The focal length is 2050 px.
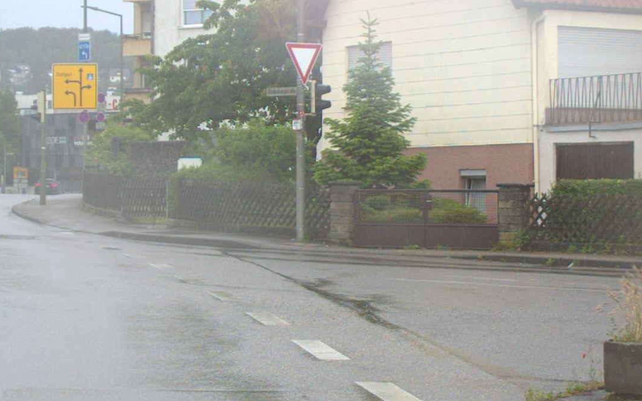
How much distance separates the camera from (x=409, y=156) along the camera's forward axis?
36.6m

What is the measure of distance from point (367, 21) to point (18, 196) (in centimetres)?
2633

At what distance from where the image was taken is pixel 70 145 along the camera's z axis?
66897 millimetres

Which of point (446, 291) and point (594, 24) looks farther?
point (594, 24)

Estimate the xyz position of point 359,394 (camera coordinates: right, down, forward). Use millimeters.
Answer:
(256, 1276, 13677)

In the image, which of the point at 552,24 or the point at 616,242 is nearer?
the point at 616,242

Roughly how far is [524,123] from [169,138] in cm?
2090

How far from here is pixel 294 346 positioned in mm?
16554

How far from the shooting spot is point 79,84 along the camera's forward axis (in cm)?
6684

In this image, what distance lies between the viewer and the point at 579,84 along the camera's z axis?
3776cm

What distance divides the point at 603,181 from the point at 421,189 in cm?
400

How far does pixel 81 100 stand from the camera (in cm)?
6684

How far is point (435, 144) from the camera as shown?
40.8 meters

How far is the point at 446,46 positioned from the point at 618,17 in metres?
3.76

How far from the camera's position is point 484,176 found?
39.7 metres

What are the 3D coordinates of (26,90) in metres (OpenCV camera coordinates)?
(-9.62, -3.55, 66.68)

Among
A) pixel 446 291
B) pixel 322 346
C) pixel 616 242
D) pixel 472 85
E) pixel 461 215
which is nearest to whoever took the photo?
pixel 322 346

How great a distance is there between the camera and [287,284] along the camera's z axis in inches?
953

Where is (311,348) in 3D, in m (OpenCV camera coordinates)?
(-0.08, 1.19, 16.65)

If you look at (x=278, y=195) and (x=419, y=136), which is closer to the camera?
(x=419, y=136)

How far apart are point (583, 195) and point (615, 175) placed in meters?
0.95

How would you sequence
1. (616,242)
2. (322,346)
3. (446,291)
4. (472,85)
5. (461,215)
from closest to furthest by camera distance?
(322,346) → (446,291) → (616,242) → (461,215) → (472,85)

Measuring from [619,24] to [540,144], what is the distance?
8.82ft
